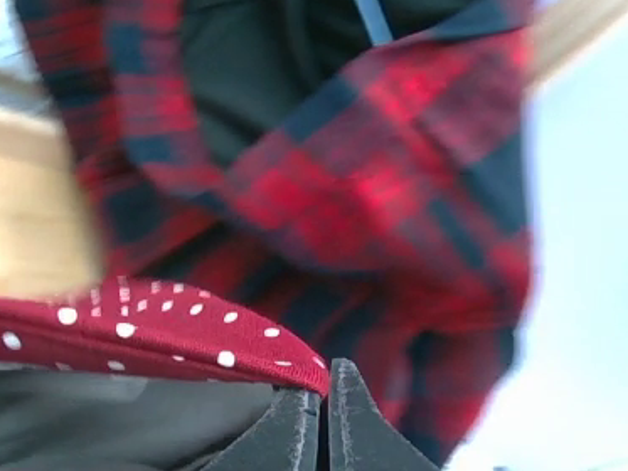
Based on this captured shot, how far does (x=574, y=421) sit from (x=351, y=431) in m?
0.731

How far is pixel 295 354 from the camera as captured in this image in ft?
0.427

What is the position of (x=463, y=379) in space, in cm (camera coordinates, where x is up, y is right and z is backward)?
(-8.0, 8.3, -35.8)

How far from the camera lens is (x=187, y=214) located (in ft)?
1.668

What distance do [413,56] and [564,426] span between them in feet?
1.920

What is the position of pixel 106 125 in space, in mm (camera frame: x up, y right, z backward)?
(95, -181, -592)

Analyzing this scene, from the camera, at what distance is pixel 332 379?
0.127 metres

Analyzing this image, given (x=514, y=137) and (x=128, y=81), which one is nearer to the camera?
(x=514, y=137)

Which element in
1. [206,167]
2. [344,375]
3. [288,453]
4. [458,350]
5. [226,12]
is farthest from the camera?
[226,12]

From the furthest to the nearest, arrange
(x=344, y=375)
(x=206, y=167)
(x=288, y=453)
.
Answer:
1. (x=206, y=167)
2. (x=344, y=375)
3. (x=288, y=453)

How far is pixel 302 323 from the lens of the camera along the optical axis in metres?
0.429

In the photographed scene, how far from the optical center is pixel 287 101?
444mm

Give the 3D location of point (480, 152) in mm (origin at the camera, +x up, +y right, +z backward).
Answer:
(40, 81, -321)

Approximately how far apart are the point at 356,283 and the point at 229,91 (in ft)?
0.510

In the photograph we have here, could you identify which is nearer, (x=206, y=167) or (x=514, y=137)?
(x=514, y=137)

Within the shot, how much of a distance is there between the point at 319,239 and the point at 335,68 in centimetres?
14.6

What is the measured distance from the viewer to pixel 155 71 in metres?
0.440

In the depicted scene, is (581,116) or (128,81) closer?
(128,81)

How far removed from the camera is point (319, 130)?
321 millimetres

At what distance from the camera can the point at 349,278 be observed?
363mm

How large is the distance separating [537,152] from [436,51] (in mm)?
358

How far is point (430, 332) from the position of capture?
361mm

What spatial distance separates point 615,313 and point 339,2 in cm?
43.9
